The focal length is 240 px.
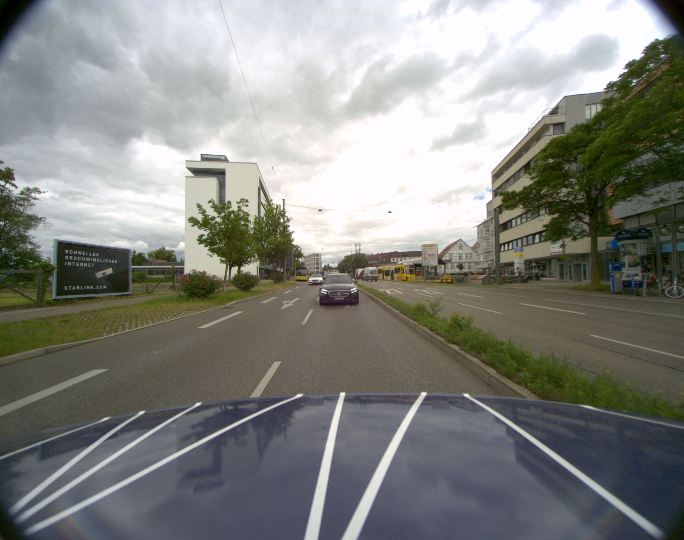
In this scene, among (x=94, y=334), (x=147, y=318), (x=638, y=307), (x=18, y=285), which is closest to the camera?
(x=94, y=334)

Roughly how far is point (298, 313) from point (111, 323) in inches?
250

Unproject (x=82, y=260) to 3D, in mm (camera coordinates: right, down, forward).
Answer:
(-13513, -638, 12463)

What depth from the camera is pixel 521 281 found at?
2662 centimetres

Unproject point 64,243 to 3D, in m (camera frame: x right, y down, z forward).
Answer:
(-13.54, -1.42, 11.66)

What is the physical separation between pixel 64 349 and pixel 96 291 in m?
10.3

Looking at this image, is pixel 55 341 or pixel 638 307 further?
pixel 638 307

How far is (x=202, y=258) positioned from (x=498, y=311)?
166ft

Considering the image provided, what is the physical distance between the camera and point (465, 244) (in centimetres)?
7074

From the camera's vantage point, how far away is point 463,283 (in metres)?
29.7

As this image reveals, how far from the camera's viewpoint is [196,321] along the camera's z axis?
8.87m

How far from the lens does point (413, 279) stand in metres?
41.8

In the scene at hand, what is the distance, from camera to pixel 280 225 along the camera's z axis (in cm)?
2763

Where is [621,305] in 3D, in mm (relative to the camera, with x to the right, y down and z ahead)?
(13164, 1570, 11382)

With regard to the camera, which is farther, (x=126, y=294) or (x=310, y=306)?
(x=126, y=294)

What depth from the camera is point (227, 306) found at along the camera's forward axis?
12.3m

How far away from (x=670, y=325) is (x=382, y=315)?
8.75 meters

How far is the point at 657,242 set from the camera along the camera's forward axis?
21.4 metres

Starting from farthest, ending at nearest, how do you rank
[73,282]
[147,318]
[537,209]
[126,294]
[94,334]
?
[537,209]
[126,294]
[73,282]
[147,318]
[94,334]

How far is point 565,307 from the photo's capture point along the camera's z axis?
1098 cm

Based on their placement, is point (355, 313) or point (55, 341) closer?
point (55, 341)

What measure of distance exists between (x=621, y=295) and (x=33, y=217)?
187 feet

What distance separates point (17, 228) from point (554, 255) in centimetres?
6582
